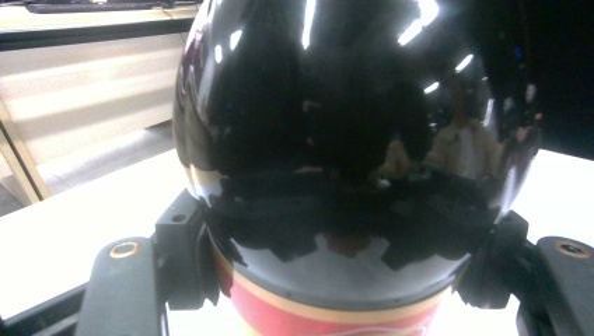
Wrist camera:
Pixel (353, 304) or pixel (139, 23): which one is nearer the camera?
pixel (353, 304)

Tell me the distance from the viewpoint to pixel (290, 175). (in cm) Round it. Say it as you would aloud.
five centimetres

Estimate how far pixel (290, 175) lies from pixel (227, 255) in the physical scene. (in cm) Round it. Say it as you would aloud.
three centimetres

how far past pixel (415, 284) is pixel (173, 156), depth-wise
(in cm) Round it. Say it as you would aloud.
thirty-three centimetres

